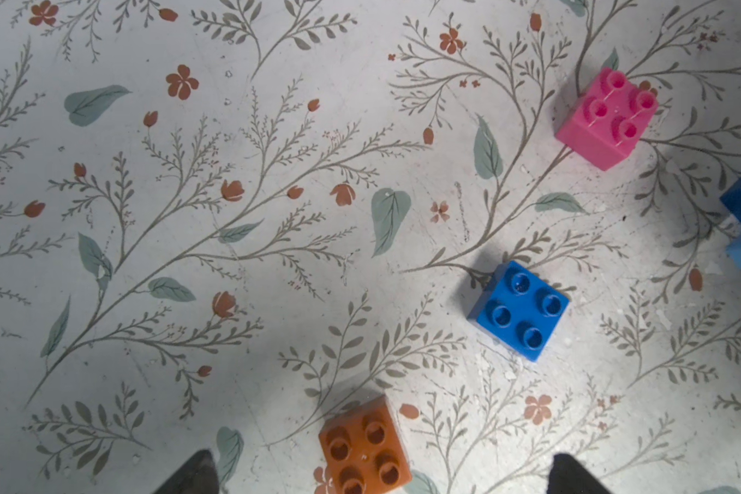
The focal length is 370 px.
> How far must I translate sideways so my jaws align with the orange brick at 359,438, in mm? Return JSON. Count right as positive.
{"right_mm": -15}
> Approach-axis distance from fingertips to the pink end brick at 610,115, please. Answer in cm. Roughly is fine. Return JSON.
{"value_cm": 12}
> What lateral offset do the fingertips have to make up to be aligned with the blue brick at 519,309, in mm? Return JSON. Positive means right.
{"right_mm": 56}
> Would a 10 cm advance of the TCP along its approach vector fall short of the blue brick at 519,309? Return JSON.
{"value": false}
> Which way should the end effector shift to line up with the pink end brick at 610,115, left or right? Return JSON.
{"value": "right"}
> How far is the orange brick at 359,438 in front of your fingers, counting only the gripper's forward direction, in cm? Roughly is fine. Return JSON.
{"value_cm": 5}
